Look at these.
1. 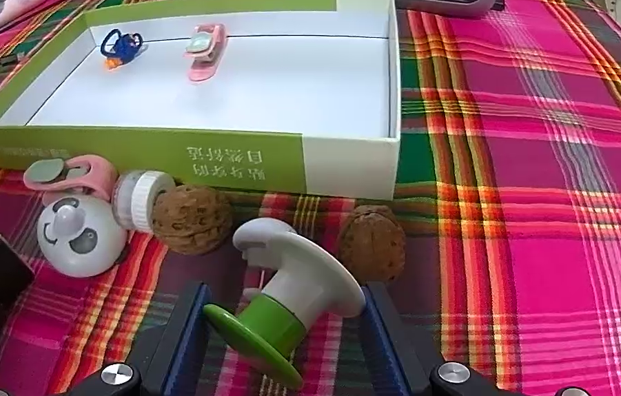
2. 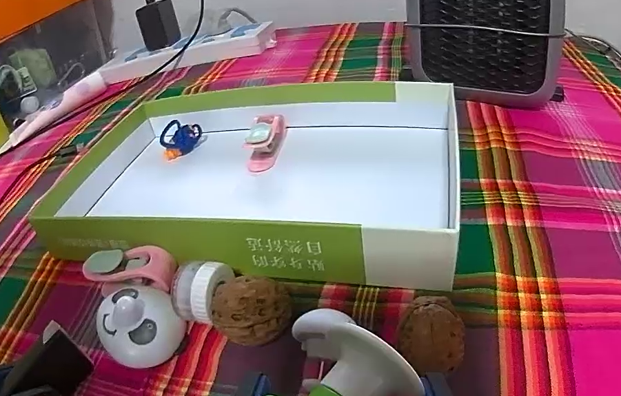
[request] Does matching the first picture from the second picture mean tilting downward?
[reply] yes
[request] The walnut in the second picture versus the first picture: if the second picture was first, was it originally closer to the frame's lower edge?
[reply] yes
